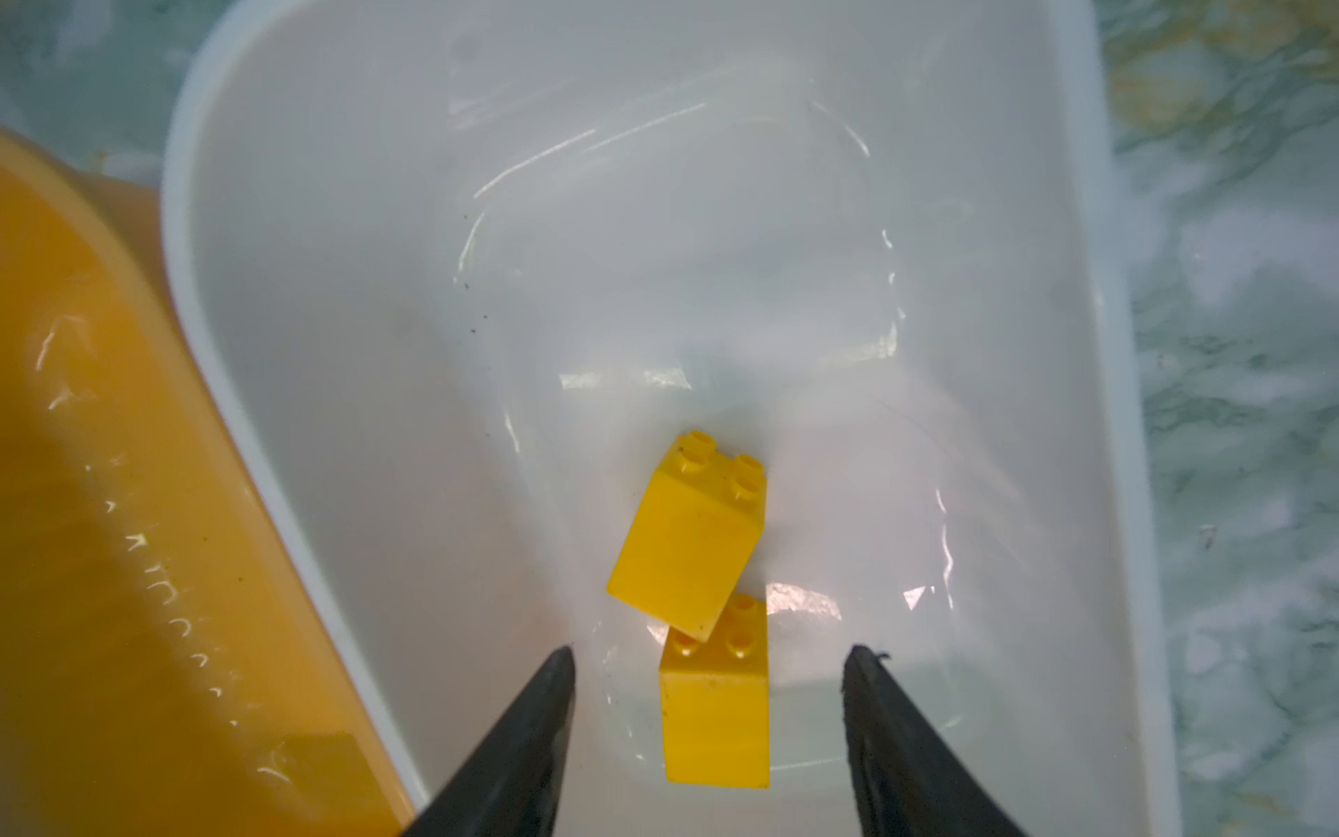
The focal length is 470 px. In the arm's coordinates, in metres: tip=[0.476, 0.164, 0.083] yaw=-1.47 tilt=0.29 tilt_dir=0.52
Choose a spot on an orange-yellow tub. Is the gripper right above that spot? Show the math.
Orange-yellow tub: at (183, 719)
Spot straight below the gripper: (711, 586)
Offset right in the picture ≈ -0.217 m
Offset up in the picture ≈ -0.085 m
Picture right, in the arm's axes = (cos(yaw), sin(yaw)) = (cos(-1.47), sin(-1.47)) = (0.101, -0.995)
Picture up, in the arm's axes = (-sin(yaw), cos(yaw)) = (0.995, 0.101)
Move = offset right * picture right + offset up * picture up = -0.217 * (0.101, -0.995) + (-0.085) * (0.995, 0.101) = (-0.106, 0.207) m
New position = tip + move = (0.476, 0.164) + (-0.106, 0.207) = (0.370, 0.371) m
Distance to move = sqrt((-0.106)^2 + 0.207^2) = 0.233 m
Lined up (within 0.02 m)? 0.233 >= 0.02, so no
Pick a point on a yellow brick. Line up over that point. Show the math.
Yellow brick: at (694, 533)
Spot straight below the gripper: (711, 586)
Offset right in the picture ≈ -0.005 m
Offset up in the picture ≈ 0.014 m
Picture right, in the arm's axes = (cos(yaw), sin(yaw)) = (cos(-1.47), sin(-1.47)) = (0.101, -0.995)
Picture up, in the arm's axes = (-sin(yaw), cos(yaw)) = (0.995, 0.101)
Move = offset right * picture right + offset up * picture up = -0.005 * (0.101, -0.995) + 0.014 * (0.995, 0.101) = (0.013, 0.006) m
New position = tip + move = (0.476, 0.164) + (0.013, 0.006) = (0.489, 0.170) m
Distance to move = sqrt(0.013^2 + 0.006^2) = 0.014 m
Already lined up (within 0.02 m)? 0.014 < 0.02, so yes
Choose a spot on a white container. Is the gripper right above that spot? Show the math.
White container: at (541, 234)
Spot straight below the gripper: (711, 586)
Offset right in the picture ≈ -0.054 m
Offset up in the picture ≈ 0.088 m
Picture right, in the arm's axes = (cos(yaw), sin(yaw)) = (cos(-1.47), sin(-1.47)) = (0.101, -0.995)
Picture up, in the arm's axes = (-sin(yaw), cos(yaw)) = (0.995, 0.101)
Move = offset right * picture right + offset up * picture up = -0.054 * (0.101, -0.995) + 0.088 * (0.995, 0.101) = (0.082, 0.063) m
New position = tip + move = (0.476, 0.164) + (0.082, 0.063) = (0.558, 0.227) m
Distance to move = sqrt(0.082^2 + 0.063^2) = 0.103 m
Lined up (within 0.02 m)? 0.103 >= 0.02, so no
